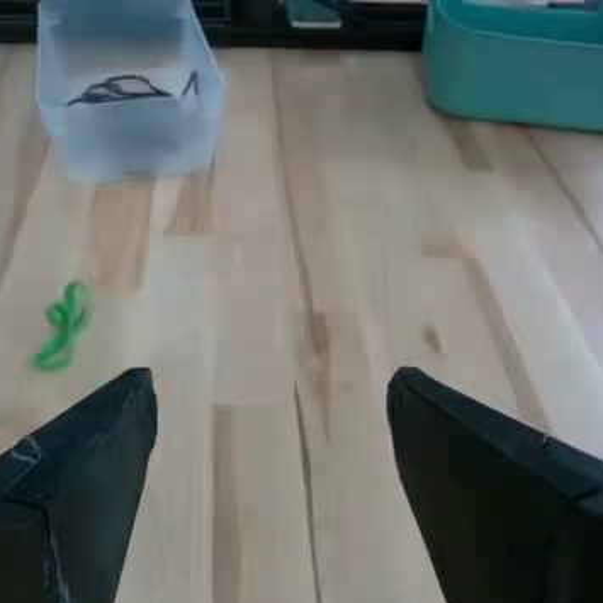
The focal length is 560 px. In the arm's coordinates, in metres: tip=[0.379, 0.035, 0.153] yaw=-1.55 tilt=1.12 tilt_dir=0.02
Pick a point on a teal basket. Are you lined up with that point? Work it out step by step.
Teal basket: pixel (557, 67)
Spot straight below the gripper: below the picture
Offset right in the picture: about 0.241 m
Offset up in the picture: about 0.359 m
Picture right, in the arm's axes = (cos(yaw), sin(yaw)) = (cos(-1.55), sin(-1.55)) = (0.021, -1.000)
Picture up, in the arm's axes = (-sin(yaw), cos(yaw)) = (1.000, 0.021)
Move = offset right * picture right + offset up * picture up = 0.241 * (0.021, -1.000) + 0.359 * (1.000, 0.021) = (0.364, -0.233) m
New position = tip + move = (0.379, 0.035) + (0.364, -0.233) = (0.743, -0.198) m
Length of the move = sqrt(0.364^2 + (-0.233)^2) = 0.432 m
Lined up (within 0.02 m)? 0.432 >= 0.02, so no
